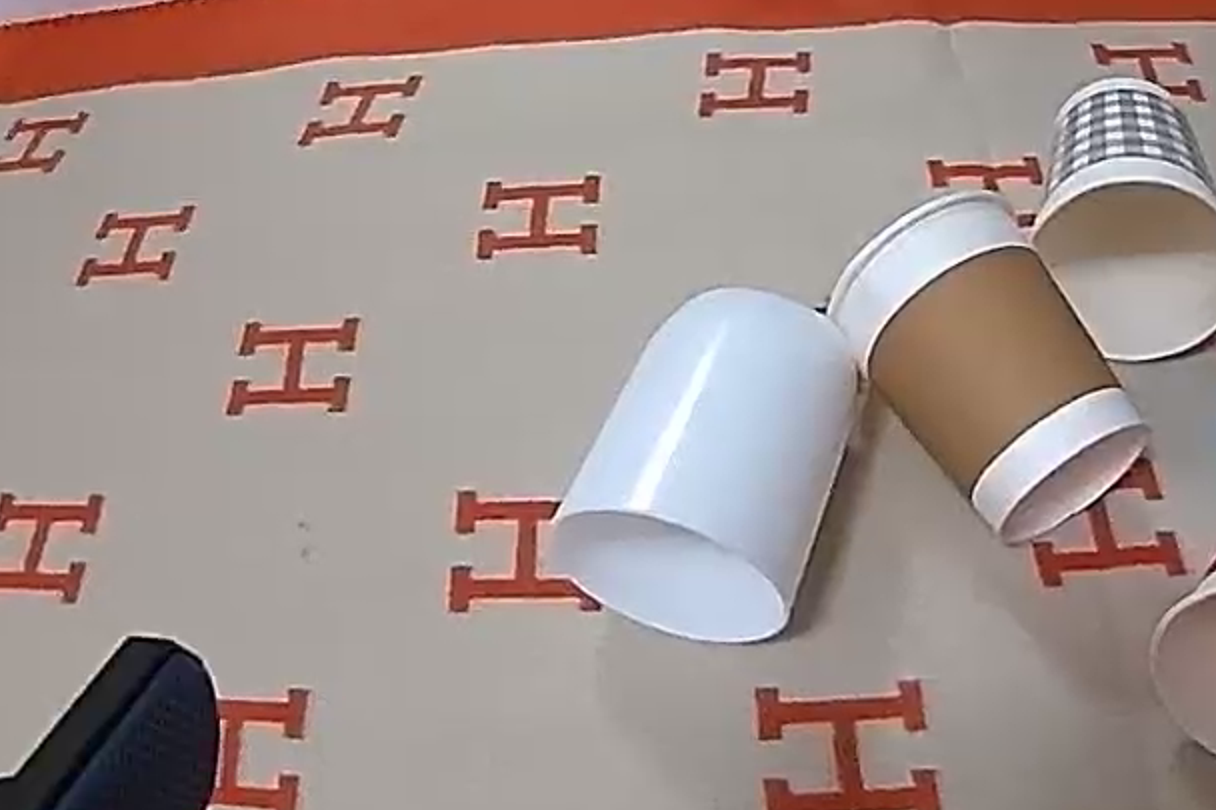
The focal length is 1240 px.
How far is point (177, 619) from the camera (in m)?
0.349
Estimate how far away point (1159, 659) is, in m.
0.299
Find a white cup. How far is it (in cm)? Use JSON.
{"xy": [699, 497], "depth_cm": 31.2}
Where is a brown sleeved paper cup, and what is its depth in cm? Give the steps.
Location: (953, 315)
Opposite edges: (890, 224), (1080, 508)
Apparent size = sqrt((1080 - 890)**2 + (508 - 224)**2) = 342 px
Actual size ~ 10.1 cm
Depth = focal length * actual size / apparent size = 1240 * 10.1 / 342 = 36.6 cm
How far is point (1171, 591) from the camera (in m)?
0.340
